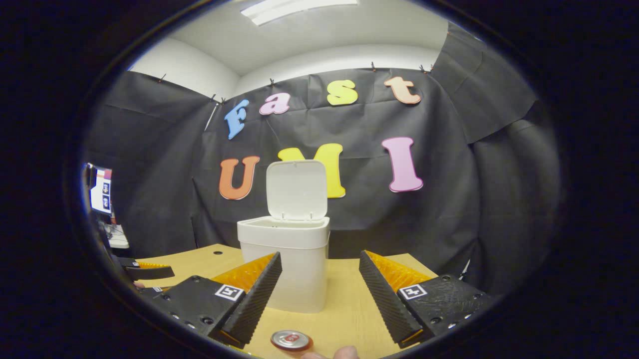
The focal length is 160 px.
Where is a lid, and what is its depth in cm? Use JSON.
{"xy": [296, 177], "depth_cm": 48.3}
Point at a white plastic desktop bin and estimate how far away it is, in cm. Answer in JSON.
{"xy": [291, 232], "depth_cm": 29.6}
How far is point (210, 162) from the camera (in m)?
0.95
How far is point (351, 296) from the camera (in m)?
0.39
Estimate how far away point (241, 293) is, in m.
0.06
